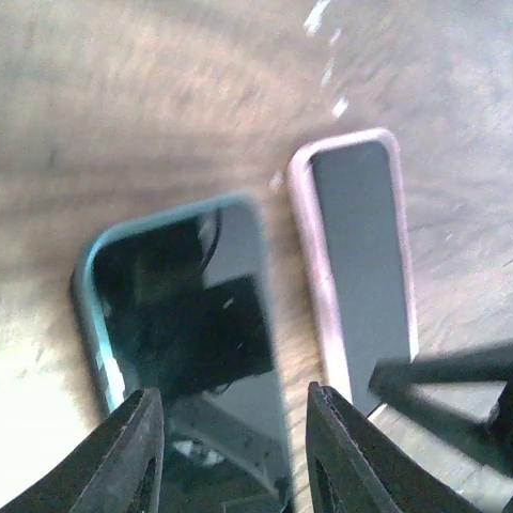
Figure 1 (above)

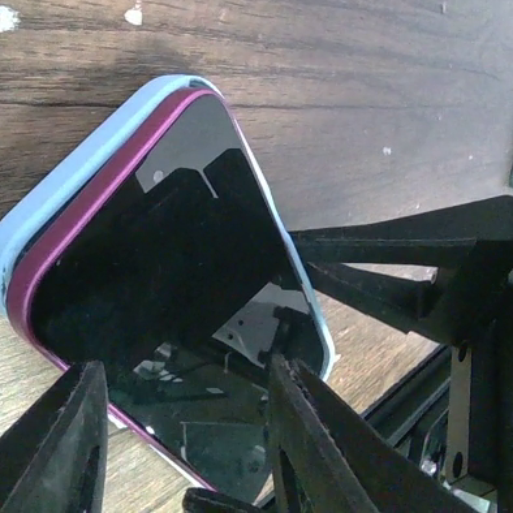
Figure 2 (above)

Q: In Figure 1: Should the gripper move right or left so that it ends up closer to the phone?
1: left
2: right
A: 2
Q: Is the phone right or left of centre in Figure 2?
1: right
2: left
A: 2
